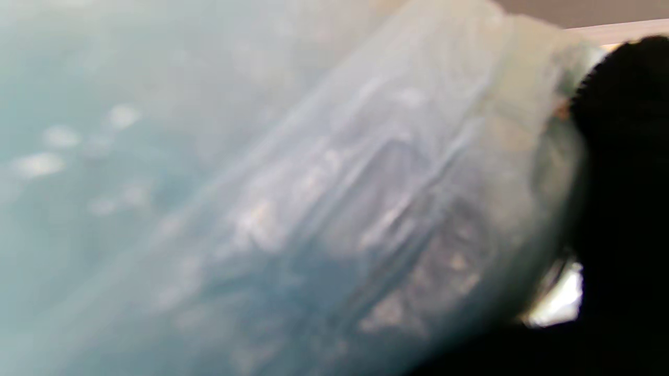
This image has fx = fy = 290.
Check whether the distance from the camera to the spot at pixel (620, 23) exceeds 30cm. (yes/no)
Yes.

